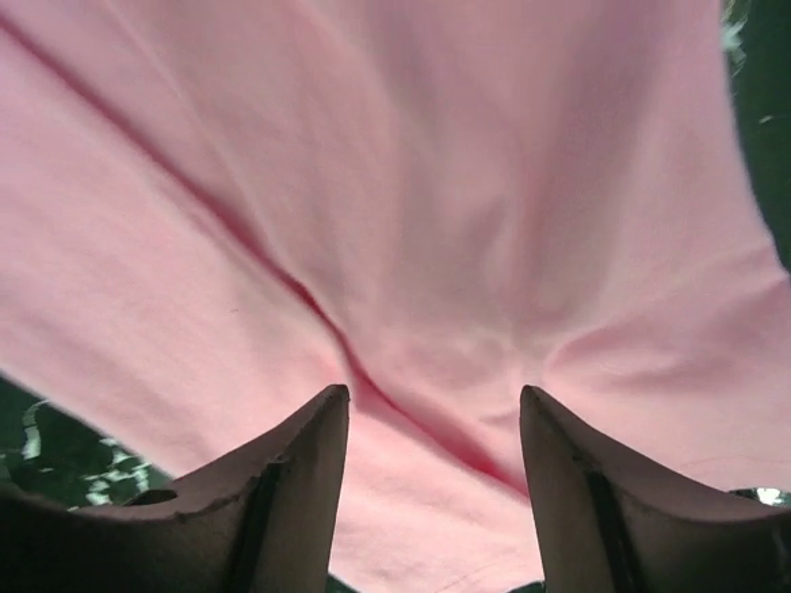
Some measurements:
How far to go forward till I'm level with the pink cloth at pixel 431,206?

Roughly 40 millimetres

